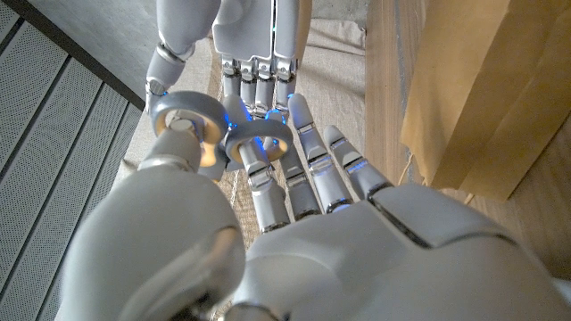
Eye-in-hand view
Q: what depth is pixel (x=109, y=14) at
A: Approximately 931 mm
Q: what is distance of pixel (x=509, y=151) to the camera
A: Approximately 146 mm
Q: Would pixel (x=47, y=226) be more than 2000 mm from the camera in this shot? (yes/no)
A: No
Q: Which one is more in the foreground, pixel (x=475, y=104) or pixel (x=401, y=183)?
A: Pixel (x=475, y=104)
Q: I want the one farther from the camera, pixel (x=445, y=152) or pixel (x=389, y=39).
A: Pixel (x=389, y=39)
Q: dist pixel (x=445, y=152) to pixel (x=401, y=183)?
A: Approximately 224 mm
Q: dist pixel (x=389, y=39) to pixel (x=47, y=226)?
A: Approximately 1705 mm
